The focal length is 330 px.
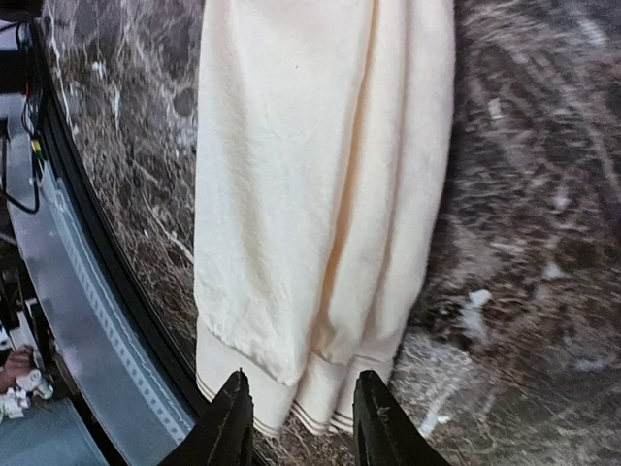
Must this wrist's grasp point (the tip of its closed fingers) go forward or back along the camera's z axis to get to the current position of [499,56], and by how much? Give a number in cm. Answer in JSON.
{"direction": "back", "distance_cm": 2.0}

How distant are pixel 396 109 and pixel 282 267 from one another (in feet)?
0.218

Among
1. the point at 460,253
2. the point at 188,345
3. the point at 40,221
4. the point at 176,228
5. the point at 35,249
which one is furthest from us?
the point at 35,249

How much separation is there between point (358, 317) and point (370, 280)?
15mm

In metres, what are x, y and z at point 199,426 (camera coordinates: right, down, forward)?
(-0.025, 0.047, 0.068)

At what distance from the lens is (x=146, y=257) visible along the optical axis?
0.201 m

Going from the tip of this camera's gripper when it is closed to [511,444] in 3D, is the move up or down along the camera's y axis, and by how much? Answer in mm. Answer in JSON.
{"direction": "down", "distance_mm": 30}

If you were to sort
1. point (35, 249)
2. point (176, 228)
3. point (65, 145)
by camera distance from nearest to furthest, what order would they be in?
point (176, 228) → point (65, 145) → point (35, 249)

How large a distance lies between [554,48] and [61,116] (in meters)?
0.373

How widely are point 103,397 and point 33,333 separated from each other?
503 millimetres

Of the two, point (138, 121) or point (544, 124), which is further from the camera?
point (138, 121)

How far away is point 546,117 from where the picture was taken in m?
0.071

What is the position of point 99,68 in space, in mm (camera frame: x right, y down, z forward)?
(-151, -123, 197)

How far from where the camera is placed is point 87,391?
1.545 feet

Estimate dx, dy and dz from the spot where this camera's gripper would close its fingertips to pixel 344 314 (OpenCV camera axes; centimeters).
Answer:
(1.4, -2.5, 1.6)

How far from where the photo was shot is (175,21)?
14.2 centimetres

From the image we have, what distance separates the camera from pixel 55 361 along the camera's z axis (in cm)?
70.3

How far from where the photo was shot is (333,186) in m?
0.100

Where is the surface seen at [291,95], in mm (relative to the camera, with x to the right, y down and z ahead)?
(-3, -45, 102)

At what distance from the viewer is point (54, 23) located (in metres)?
0.255

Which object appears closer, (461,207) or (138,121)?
(461,207)

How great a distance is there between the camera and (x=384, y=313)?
0.341 feet

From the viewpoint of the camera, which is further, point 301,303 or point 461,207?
point 301,303

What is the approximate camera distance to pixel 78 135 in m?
0.238

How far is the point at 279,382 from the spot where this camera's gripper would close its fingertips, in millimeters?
49

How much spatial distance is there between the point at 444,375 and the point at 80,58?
336 millimetres

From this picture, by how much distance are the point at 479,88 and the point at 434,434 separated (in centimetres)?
12.9
